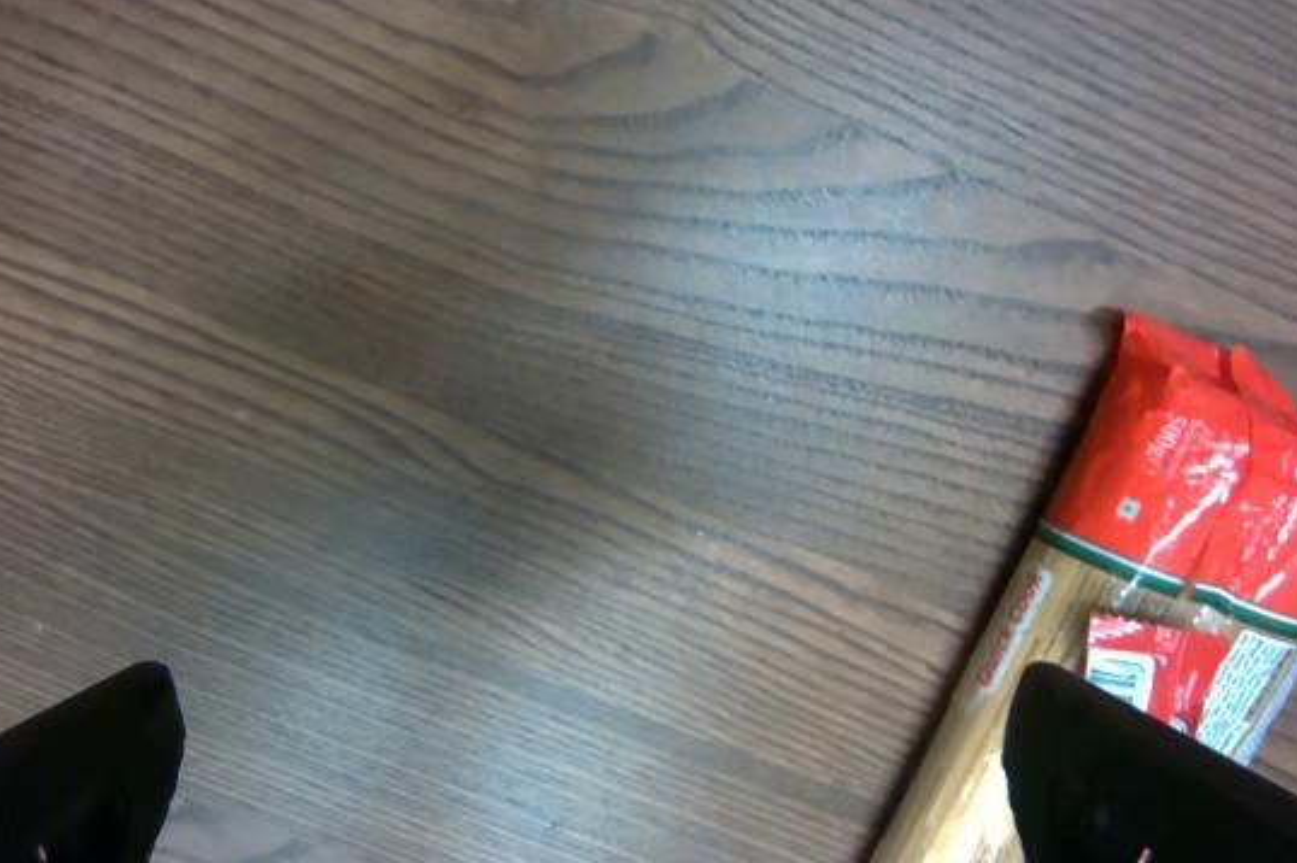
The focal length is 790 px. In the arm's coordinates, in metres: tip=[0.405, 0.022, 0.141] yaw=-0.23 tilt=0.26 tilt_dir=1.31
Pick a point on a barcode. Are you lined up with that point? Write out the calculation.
Barcode: pixel (1117, 668)
Spot straight below the gripper: (575, 448)
Offset right in the picture ~ 0.149 m
Offset up in the picture ~ -0.052 m
Picture right, in the arm's axes = (cos(yaw), sin(yaw)) = (cos(-0.23), sin(-0.23)) = (0.974, -0.228)
Picture up, in the arm's axes = (-sin(yaw), cos(yaw)) = (0.228, 0.974)
Move = offset right * picture right + offset up * picture up = 0.149 * (0.974, -0.228) + (-0.052) * (0.228, 0.974) = (0.133, -0.085) m
Goal = tip + move = (0.405, 0.022) + (0.133, -0.085) = (0.538, -0.063) m
Length of the move = sqrt(0.133**2 + (-0.085)**2) = 0.158 m
Lined up (within 0.02 m)? 0.158 >= 0.02, so no
